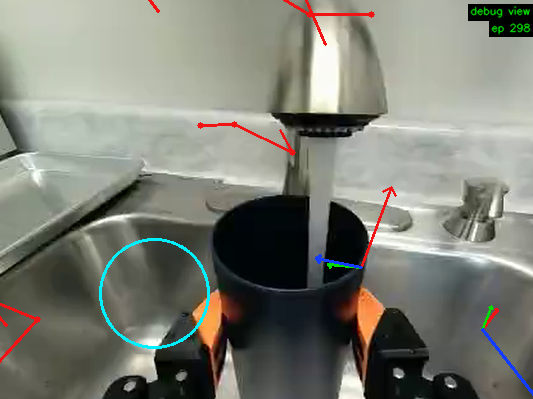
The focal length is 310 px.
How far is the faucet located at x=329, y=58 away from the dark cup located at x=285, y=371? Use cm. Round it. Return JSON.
{"estimate_cm": 13}
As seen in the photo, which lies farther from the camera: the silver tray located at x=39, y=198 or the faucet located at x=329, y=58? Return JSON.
{"estimate": "silver tray"}
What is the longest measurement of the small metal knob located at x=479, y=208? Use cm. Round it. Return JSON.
{"estimate_cm": 7}
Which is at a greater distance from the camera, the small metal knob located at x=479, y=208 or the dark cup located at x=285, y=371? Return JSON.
{"estimate": "small metal knob"}
